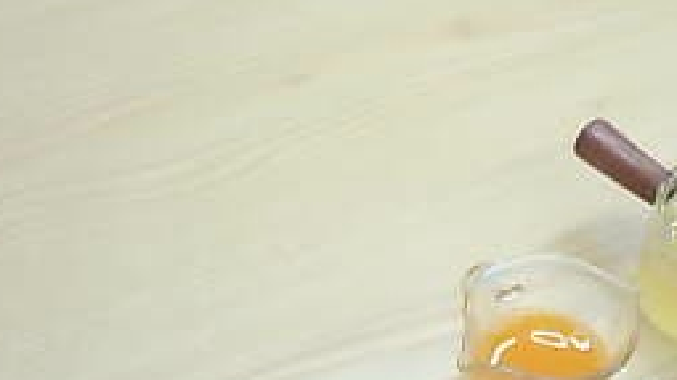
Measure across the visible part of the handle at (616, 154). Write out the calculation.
True size ≈ 4.2 cm
Endpoints: (580, 130), (662, 185)
Apparent size = √((662 − 580)² + (185 − 130)²) = 99 px
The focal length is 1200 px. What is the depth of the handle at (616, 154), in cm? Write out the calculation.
Depth = focal length × true size / apparent size = 1200 × 4.2 / 99 = 50.9 cm
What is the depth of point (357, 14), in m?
0.61
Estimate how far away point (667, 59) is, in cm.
61.3
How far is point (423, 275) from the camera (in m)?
0.50
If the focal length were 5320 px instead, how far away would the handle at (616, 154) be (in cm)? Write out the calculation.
Depth = focal length × true size / apparent size = 5320 × 4.2 / 99 = 225.7 cm
